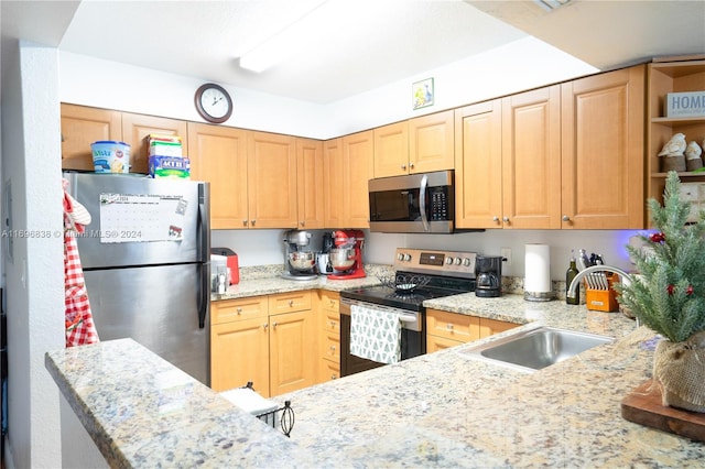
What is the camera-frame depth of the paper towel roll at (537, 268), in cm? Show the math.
Opposite edges: (537, 244), (537, 293)
Real size across the line of sight ≈ 28.9 cm
Size in pixels = 293 - 244 = 49 px
Focal length ≈ 440 px
Distance from the camera = focal length · real size / size in pixels = 440 · 28.9 / 49 = 259.5 cm
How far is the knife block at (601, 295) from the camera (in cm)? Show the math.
Opposite edges: (602, 273), (602, 312)
Real size across the line of sight ≈ 20.4 cm
Size in pixels = 312 - 273 = 39 px
Distance from the camera = focal length · real size / size in pixels = 440 · 20.4 / 39 = 230.2 cm
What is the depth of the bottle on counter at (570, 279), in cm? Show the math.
Opposite edges: (572, 250), (572, 304)
Real size across the line of sight ≈ 30.4 cm
Size in pixels = 304 - 250 = 54 px
Distance from the camera = focal length · real size / size in pixels = 440 · 30.4 / 54 = 247.7 cm
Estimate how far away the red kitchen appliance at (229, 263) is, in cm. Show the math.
Opposite edges: (216, 247), (238, 283)
Real size across the line of sight ≈ 32.7 cm
Size in pixels = √((238 - 216)² + (283 - 247)²) = 42 px
Distance from the camera = focal length · real size / size in pixels = 440 · 32.7 / 42 = 342.6 cm
